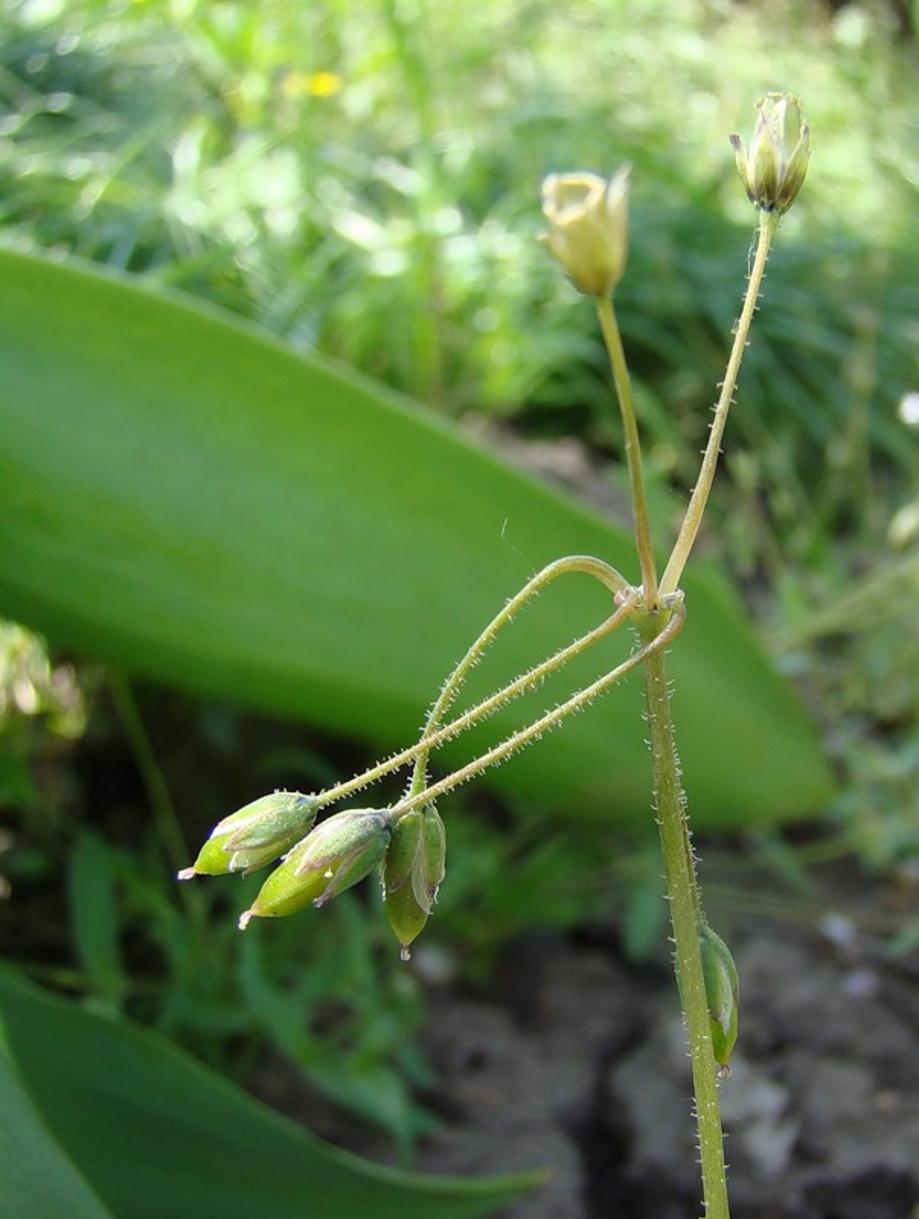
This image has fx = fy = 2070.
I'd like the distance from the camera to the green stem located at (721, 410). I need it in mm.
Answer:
68 mm.
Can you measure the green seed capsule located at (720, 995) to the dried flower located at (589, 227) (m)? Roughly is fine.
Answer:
0.03 m.
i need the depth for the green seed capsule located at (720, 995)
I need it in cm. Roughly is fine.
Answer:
7 cm.
